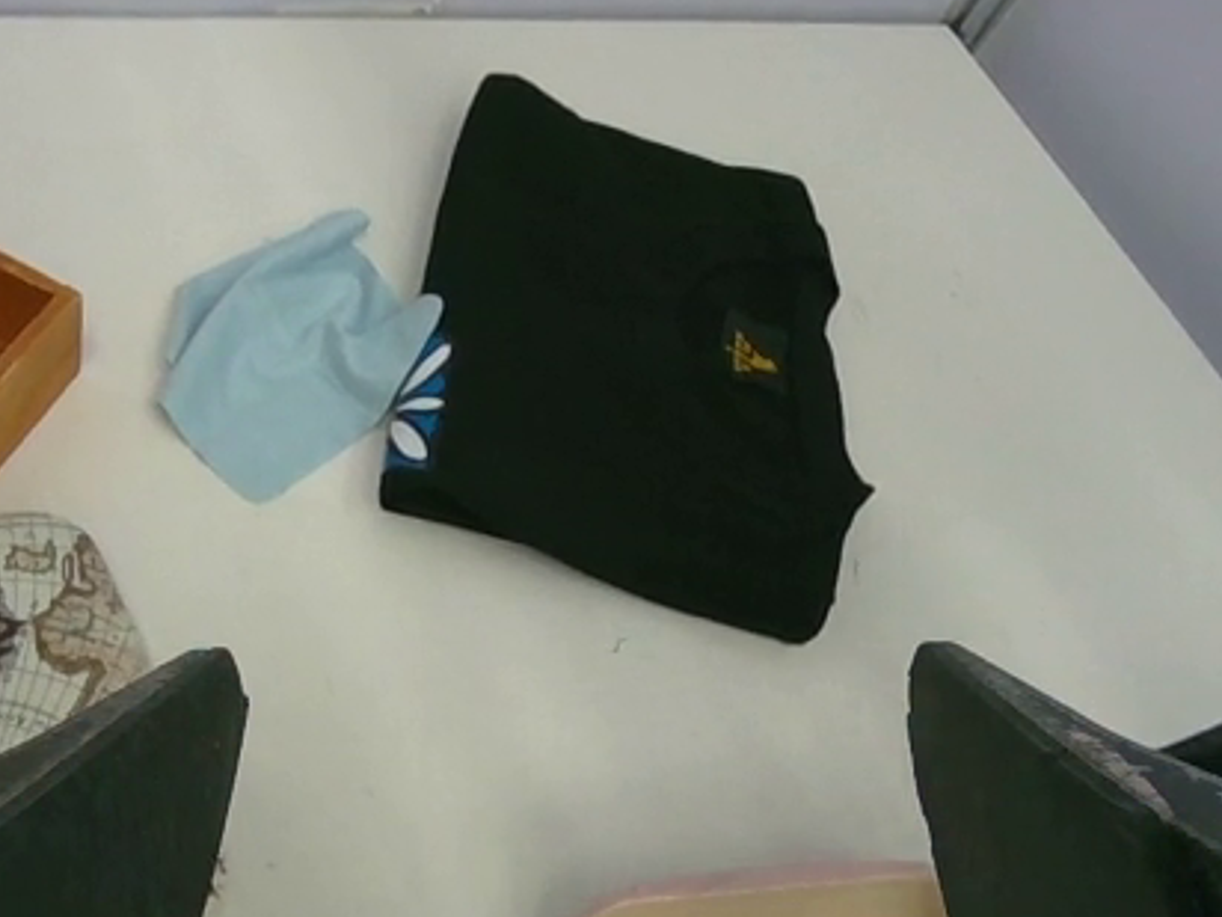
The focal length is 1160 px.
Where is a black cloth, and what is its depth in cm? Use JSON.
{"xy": [639, 425], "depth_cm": 52.4}
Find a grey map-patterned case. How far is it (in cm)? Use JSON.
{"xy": [31, 639], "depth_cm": 36.5}
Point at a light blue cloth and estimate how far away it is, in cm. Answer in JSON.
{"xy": [295, 345], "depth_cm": 50.2}
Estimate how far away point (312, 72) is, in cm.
60.3
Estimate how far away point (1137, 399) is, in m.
0.703
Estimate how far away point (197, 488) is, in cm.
45.6
